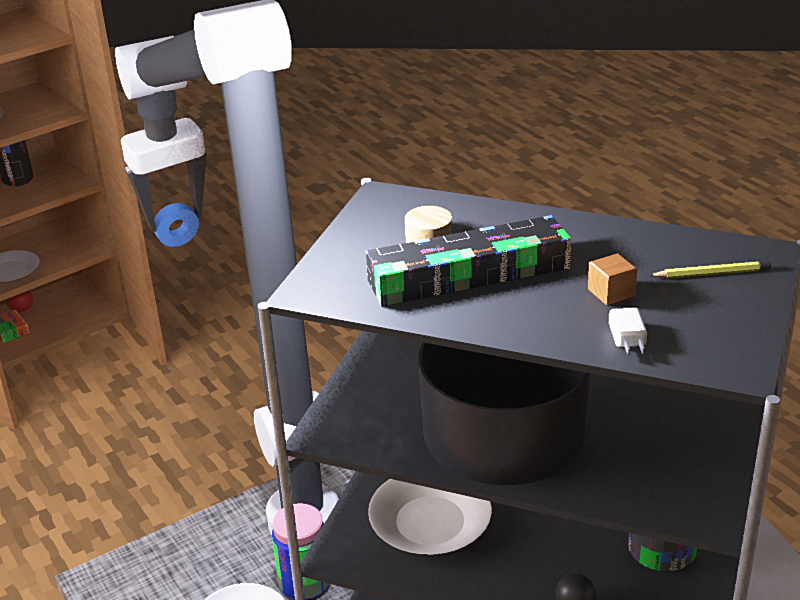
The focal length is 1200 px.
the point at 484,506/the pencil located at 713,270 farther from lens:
The point at 484,506
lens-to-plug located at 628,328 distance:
1.05 meters
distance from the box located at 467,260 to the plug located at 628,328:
0.17 meters
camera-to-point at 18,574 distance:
2.44 meters
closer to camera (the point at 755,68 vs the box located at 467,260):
The box located at 467,260
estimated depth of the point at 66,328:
3.14 meters
